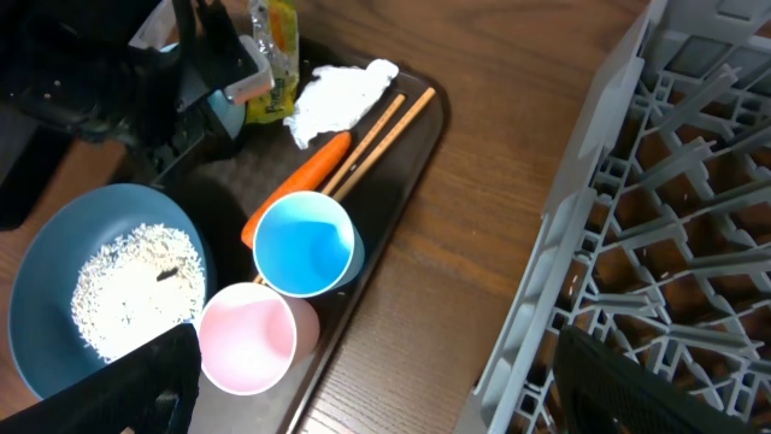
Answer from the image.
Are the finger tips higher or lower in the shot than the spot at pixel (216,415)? higher
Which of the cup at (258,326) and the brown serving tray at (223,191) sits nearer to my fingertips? cup
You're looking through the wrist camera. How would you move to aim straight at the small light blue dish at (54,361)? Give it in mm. 301 left, then 198 down
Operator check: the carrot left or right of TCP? left
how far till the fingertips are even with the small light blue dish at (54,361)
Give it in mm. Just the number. 193
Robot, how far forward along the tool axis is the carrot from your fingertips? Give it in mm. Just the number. 272
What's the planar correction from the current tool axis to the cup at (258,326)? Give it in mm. 94 left, then 128 down
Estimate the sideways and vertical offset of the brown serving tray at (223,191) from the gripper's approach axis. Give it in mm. 163 left, then 71 down
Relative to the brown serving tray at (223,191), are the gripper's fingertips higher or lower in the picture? lower
